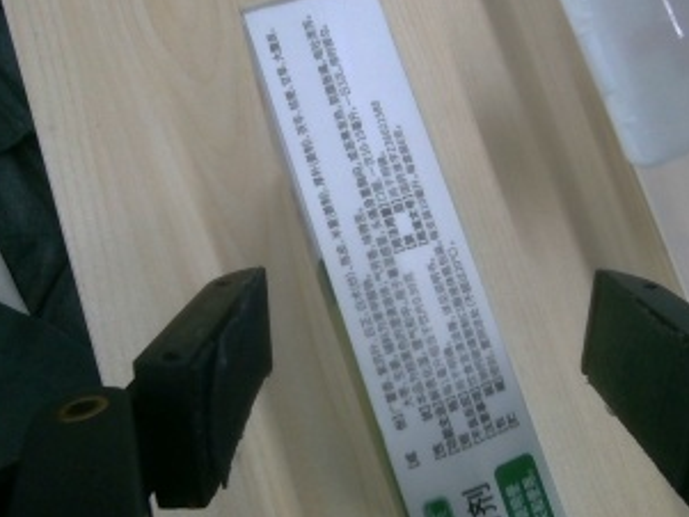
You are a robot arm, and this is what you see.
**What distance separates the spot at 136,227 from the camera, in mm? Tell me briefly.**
Looking through the camera, the spot at 136,227 is about 184 millimeters away.

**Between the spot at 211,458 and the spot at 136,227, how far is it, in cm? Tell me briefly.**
The spot at 136,227 and the spot at 211,458 are 13.1 centimeters apart.

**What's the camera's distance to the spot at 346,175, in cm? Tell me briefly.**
Looking through the camera, the spot at 346,175 is about 9.0 centimeters away.

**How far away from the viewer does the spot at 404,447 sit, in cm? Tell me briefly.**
The spot at 404,447 appears at a camera distance of 8.5 centimeters.

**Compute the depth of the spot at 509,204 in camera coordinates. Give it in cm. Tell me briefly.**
The spot at 509,204 has a depth from the camera of 19.1 centimeters.

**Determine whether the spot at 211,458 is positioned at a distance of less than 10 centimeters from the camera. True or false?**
True

